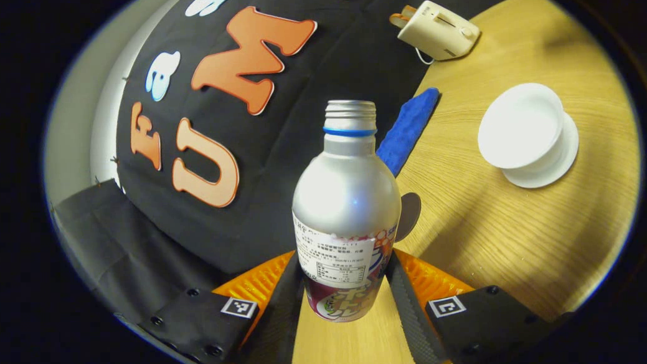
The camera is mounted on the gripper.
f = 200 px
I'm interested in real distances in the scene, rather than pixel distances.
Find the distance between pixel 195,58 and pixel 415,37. 631 millimeters
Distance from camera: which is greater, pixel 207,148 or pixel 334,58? Pixel 207,148.
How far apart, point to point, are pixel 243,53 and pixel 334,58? approx 247 millimeters
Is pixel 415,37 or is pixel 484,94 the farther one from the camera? I'd go with pixel 415,37.
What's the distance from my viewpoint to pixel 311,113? About 467 millimeters.
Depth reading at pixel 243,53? Pixel 243,53 sits about 397 millimeters away.
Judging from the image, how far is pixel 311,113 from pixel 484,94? The distance is about 386 millimeters.
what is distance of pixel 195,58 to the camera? Roughly 408 millimeters from the viewpoint.
